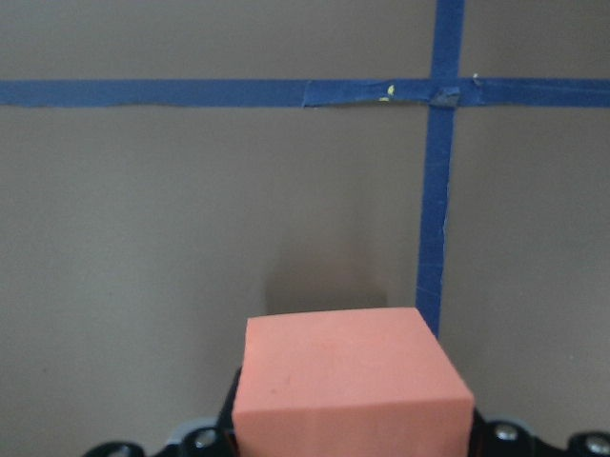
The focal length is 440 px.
Prompt: Could you estimate how far the orange block is from the camera? (in meters) A rough figure will do. Return JSON.
Response: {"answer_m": 0.12}

Prompt: In the robot's wrist image, does the tool tip move up or down to aim at the orange block? Return JSON.
Response: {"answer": "up"}

